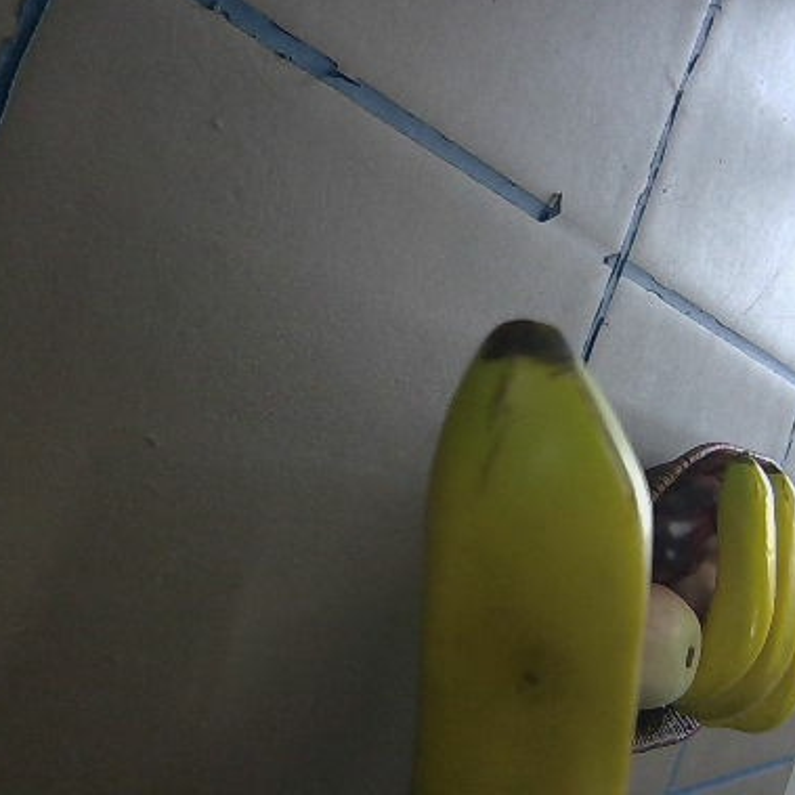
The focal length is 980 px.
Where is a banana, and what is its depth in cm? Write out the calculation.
Pixel: (743, 594)
Opposite edges: (716, 694), (763, 473)
Apparent size = √((763 - 716)² + (694 - 473)²) = 226 px
True size ≈ 14.7 cm
Depth = focal length · true size / apparent size = 980 · 14.7 / 226 = 63.7 cm
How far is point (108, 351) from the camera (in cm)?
35.4
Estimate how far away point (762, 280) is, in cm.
76.8
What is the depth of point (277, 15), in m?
0.375
